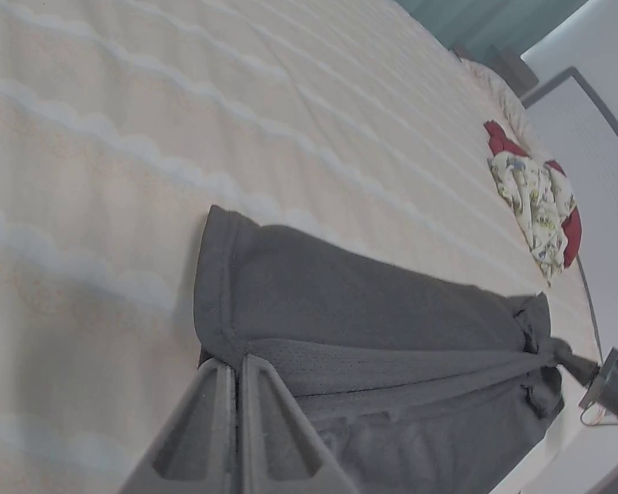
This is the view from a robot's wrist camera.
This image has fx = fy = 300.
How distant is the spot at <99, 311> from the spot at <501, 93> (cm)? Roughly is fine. 156 cm
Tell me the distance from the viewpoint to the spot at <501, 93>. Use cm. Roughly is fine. 115 cm
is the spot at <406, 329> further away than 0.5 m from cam no
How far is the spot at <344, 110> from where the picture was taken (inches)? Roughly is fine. 13 in
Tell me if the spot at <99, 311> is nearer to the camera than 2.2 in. no
